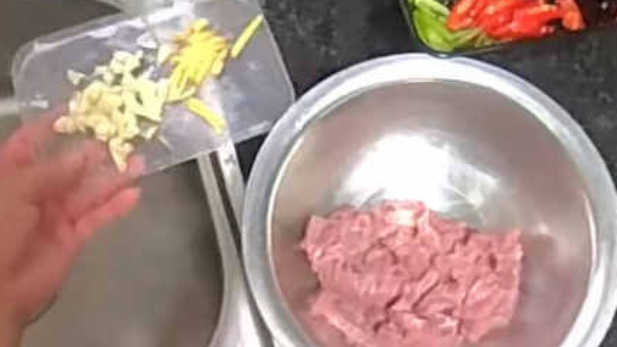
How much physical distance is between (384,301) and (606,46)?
0.865 ft

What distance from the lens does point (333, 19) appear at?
619 mm

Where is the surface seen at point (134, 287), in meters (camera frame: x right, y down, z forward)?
(-0.157, 0.103, 0.738)

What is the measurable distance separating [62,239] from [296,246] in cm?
14.6

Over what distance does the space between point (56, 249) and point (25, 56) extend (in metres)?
0.139

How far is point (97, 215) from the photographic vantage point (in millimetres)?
517

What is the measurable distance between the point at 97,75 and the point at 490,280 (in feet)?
0.943

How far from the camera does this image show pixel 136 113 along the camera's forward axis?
20.63 inches

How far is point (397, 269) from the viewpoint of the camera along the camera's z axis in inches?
20.49

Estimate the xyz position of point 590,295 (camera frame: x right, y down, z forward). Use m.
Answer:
(0.172, 0.075, 0.497)

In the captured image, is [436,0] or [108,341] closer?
[436,0]

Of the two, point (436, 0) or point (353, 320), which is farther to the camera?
point (436, 0)

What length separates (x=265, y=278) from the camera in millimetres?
492

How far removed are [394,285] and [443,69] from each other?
14.2 cm

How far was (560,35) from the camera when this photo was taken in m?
0.617

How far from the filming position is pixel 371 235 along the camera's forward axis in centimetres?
53.7

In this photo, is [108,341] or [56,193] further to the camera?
[108,341]

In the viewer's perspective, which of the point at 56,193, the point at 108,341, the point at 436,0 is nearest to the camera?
the point at 56,193

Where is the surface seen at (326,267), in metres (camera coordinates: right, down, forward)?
(0.012, 0.059, 0.519)

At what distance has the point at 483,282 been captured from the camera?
519 mm

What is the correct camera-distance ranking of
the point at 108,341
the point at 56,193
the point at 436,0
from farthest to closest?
the point at 108,341, the point at 436,0, the point at 56,193

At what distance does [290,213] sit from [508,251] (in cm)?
14.2

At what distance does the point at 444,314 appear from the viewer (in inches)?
20.67
